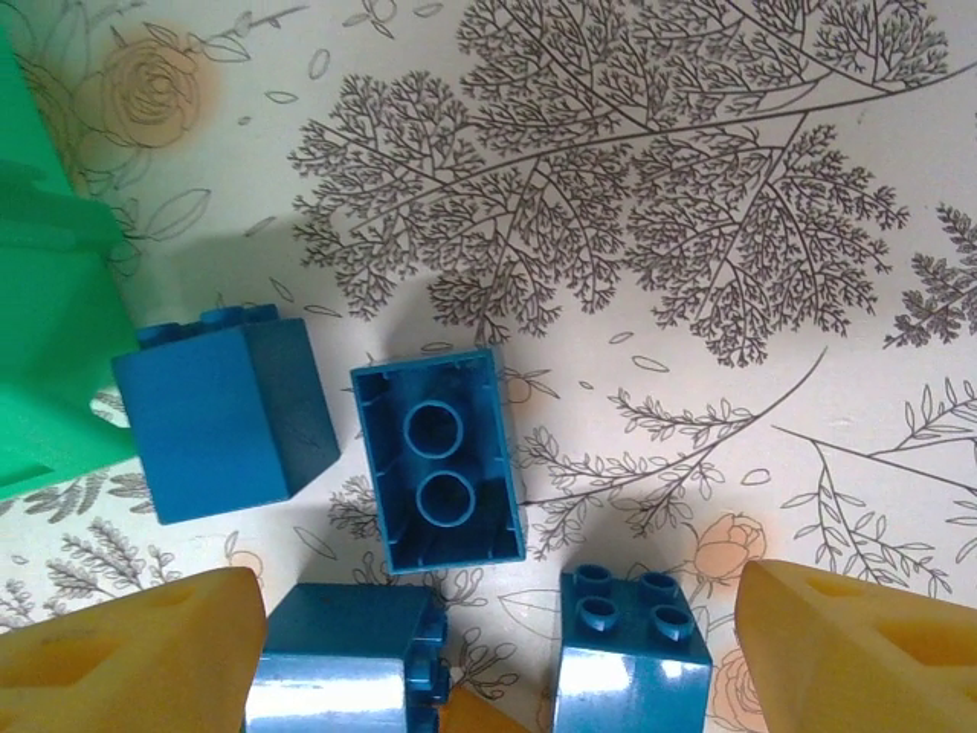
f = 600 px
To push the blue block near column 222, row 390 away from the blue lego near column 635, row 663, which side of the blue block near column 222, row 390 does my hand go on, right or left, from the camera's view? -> Right.
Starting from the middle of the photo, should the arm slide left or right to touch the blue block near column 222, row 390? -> Left.
